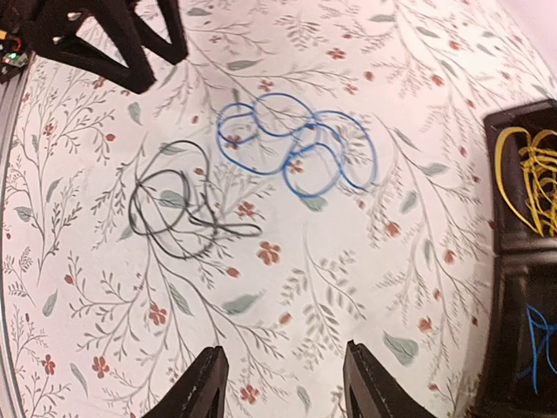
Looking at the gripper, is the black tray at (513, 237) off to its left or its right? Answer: Right.
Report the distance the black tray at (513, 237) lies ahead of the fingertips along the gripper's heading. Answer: 78 mm.
